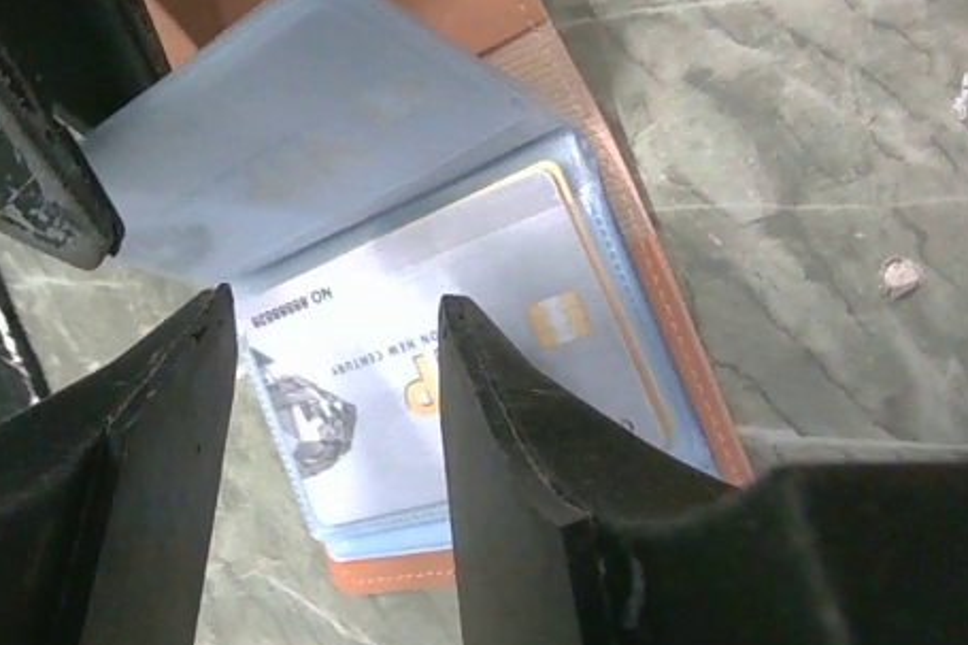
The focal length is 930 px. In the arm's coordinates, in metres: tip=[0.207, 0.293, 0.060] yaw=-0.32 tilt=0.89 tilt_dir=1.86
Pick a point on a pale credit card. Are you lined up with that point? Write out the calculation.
Pale credit card: pixel (341, 328)
Where the gripper would land if lowered straight down: (451, 263)
Error right in the image ~ -0.026 m
Error up in the image ~ -0.018 m
Image right, in the arm's axes = (cos(yaw), sin(yaw)) = (cos(-0.32), sin(-0.32)) = (0.949, -0.315)
Image up, in the arm's axes = (-sin(yaw), cos(yaw)) = (0.315, 0.949)
Move = error right * image right + error up * image up = -0.026 * (0.949, -0.315) + (-0.018) * (0.315, 0.949) = (-0.030, -0.009) m
New position = tip + move = (0.207, 0.293) + (-0.030, -0.009) = (0.177, 0.284) m
Distance to move = sqrt((-0.030)**2 + (-0.009)**2) = 0.031 m
Lined up (within 0.02 m)? 0.031 >= 0.02, so no
